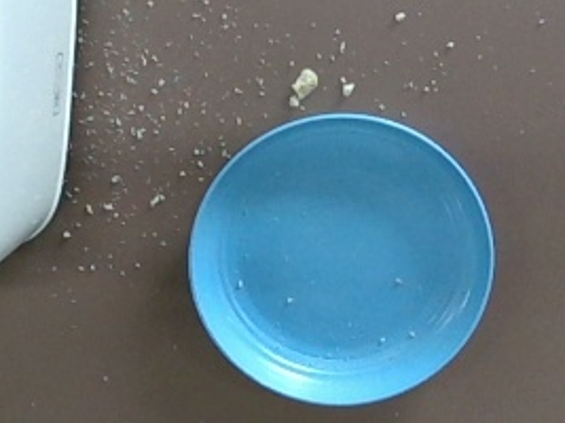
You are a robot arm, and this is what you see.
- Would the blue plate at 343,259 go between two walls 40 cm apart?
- Yes.
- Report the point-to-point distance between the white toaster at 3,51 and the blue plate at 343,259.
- 26.2 cm.
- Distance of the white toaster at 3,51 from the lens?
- 39.9 cm.
